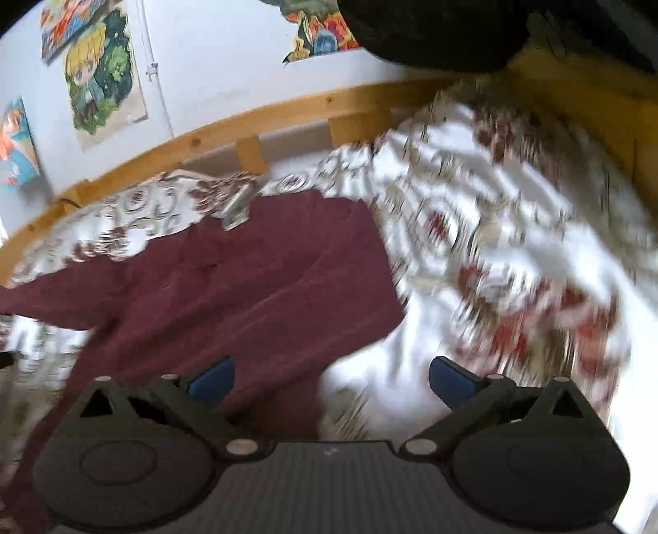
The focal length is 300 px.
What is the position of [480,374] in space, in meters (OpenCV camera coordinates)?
(0.103, 0.062, 0.189)

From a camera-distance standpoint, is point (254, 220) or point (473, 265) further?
point (254, 220)

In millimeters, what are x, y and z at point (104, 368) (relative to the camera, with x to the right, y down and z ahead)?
(-259, 95, 266)

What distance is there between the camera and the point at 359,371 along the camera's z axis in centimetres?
22.3

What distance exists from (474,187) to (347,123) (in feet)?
1.065

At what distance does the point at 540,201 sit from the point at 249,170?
0.519 meters

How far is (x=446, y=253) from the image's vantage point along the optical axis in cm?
29.0

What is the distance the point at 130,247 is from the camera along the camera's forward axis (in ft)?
1.509

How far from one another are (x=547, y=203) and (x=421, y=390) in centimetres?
22.5

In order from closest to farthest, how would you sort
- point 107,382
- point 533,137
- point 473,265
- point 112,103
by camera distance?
point 107,382
point 473,265
point 533,137
point 112,103

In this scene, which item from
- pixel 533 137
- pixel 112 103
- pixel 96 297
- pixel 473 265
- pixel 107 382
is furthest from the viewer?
pixel 112 103

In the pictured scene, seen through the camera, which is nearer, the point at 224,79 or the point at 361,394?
the point at 361,394

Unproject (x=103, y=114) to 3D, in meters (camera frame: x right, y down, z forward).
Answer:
(-0.584, -0.436, 0.518)

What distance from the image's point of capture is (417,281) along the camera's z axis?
0.285 meters

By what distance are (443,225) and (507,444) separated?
0.926 ft

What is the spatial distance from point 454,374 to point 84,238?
61.9cm

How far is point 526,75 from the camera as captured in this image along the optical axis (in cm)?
34.1

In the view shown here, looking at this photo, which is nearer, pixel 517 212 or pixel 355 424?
pixel 355 424

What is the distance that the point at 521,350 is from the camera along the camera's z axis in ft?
0.577

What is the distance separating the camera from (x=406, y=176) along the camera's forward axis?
1.223 feet

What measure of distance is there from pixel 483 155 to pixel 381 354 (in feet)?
0.878

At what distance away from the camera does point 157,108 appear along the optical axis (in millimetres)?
536

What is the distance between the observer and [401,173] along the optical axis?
383 mm
